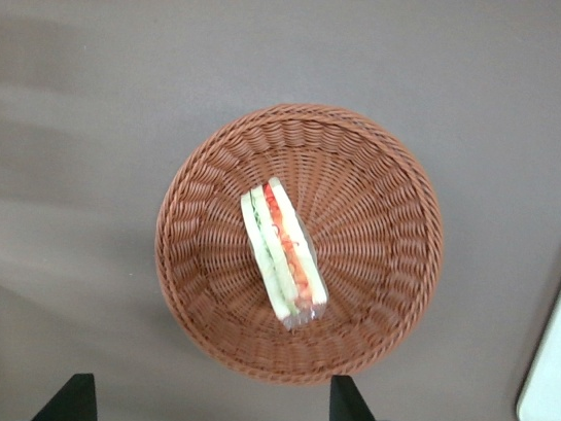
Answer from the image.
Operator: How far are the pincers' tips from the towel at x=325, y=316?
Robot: No towel visible.
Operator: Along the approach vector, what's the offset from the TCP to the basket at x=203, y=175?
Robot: 26.7 cm.
